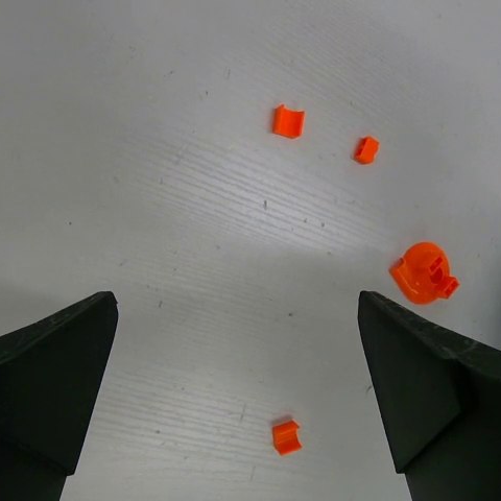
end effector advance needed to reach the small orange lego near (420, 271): 96mm
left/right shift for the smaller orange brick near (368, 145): Right: 86mm
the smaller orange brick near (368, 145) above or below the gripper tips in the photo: Above
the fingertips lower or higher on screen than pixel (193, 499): Higher
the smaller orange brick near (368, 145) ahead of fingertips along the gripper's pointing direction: 149mm
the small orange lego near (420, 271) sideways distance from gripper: Right: 130mm
